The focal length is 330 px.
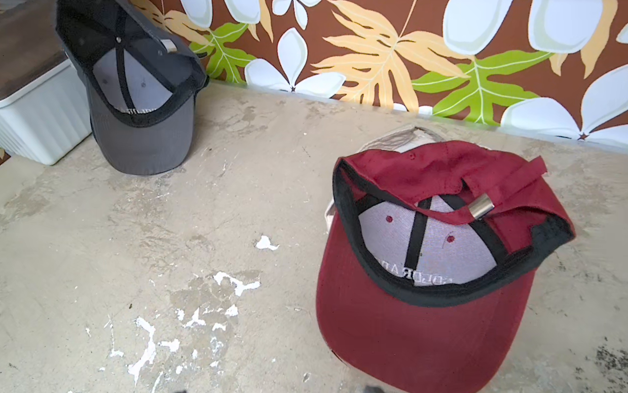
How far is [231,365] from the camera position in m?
0.341

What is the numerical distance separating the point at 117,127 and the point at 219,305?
31.2 cm

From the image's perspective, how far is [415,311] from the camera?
32.3 centimetres

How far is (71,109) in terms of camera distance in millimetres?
562

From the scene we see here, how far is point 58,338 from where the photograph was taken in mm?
357

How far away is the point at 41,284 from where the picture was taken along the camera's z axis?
403mm

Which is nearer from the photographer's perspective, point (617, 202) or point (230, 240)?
point (230, 240)

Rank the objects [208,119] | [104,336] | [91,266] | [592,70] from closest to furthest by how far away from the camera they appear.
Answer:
1. [104,336]
2. [91,266]
3. [592,70]
4. [208,119]

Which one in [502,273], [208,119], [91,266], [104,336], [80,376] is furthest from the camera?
[208,119]

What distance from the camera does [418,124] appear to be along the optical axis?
1.976 ft

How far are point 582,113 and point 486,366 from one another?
464 millimetres

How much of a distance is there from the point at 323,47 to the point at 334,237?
0.435 meters

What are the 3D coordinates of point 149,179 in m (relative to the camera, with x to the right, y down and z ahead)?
(-0.278, -0.025, 0.531)

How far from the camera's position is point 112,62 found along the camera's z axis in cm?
56.0

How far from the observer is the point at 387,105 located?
0.676 meters

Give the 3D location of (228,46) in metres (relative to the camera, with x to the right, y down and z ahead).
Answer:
(-0.186, -0.297, 0.713)

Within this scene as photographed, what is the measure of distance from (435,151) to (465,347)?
18.2cm

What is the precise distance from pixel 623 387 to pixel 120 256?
1.873 ft

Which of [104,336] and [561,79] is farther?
[561,79]

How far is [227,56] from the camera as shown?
2.393 feet

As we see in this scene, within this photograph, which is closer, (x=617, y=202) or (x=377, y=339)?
(x=377, y=339)

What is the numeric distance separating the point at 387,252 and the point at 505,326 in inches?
5.19

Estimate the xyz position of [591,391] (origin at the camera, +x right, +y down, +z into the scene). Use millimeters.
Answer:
(256, 171, 333)
